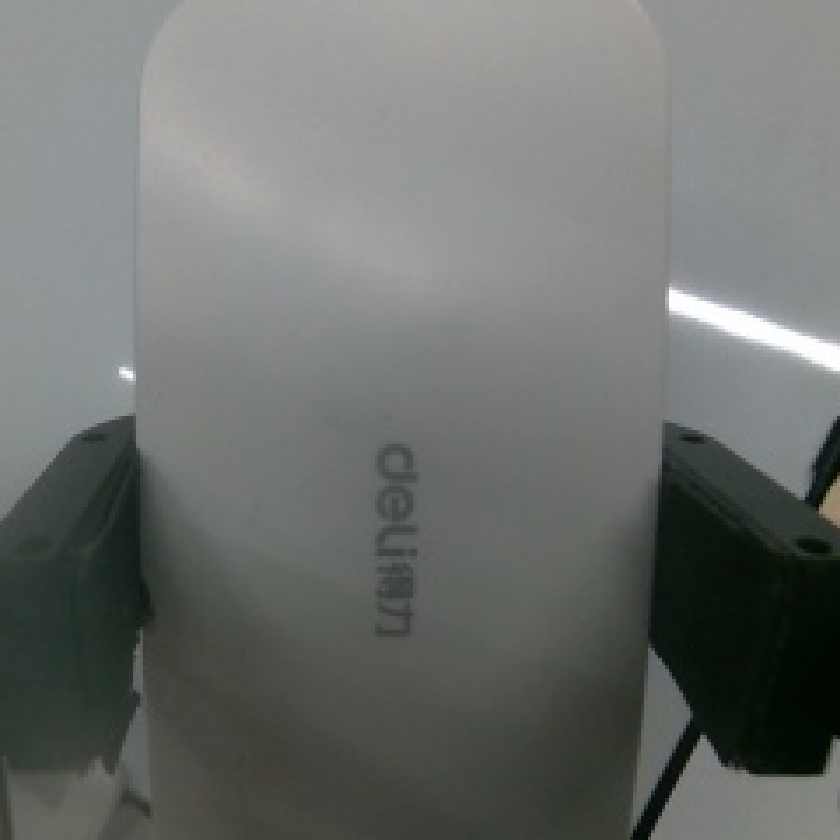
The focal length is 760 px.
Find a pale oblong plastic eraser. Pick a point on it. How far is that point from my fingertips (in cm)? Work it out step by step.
Where the fingertips would meet: pixel (373, 463), depth ≈ 11.2 cm
Pale oblong plastic eraser: pixel (400, 295), depth ≈ 8.2 cm
Ahead = object depth − fingertip depth = 8.2 − 11.2 = -3.0 cm
Right of the fingertips ≈ 0.0 cm
Down from the fingertips ≈ -2.0 cm
Total distance = √(ahead² + right² + down²) = √((-3.0)² + 0.0² + (-2.0)²) = 3.6 cm
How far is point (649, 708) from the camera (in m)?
0.152
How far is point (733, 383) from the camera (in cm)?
15.5
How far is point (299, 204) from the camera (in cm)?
8.3
